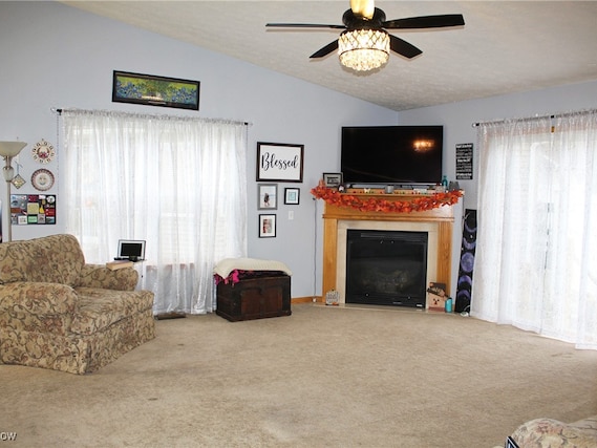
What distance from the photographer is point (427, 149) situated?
6.72m

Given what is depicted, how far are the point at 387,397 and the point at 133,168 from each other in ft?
12.5

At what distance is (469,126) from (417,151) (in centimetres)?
70

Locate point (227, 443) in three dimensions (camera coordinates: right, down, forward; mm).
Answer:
(-416, 1277, 3035)

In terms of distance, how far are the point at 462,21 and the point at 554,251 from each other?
3.34 metres

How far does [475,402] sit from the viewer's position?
12.2ft

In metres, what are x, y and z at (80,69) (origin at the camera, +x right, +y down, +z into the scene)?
(-2.39, -1.69, 5.69)

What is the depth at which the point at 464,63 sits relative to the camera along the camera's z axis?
16.7ft

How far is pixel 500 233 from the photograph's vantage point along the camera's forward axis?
19.9ft

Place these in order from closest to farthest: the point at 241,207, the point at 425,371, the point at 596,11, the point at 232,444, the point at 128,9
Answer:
the point at 232,444, the point at 596,11, the point at 425,371, the point at 128,9, the point at 241,207

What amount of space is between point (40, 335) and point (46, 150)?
232 centimetres

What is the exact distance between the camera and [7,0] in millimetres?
5367

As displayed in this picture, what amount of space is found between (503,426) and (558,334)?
2503 mm

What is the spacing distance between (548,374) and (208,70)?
4.85m

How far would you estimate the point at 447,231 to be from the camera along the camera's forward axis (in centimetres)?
667

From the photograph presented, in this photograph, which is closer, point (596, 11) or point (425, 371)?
point (596, 11)

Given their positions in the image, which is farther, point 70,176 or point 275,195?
point 275,195

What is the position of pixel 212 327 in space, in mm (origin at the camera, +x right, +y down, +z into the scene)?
(-929, 1121, 5625)

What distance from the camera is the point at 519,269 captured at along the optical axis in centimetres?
585

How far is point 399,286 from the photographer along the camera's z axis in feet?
22.6

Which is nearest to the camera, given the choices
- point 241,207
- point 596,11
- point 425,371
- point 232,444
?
point 232,444

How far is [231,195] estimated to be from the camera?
646 centimetres

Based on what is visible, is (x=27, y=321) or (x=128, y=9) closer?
(x=27, y=321)
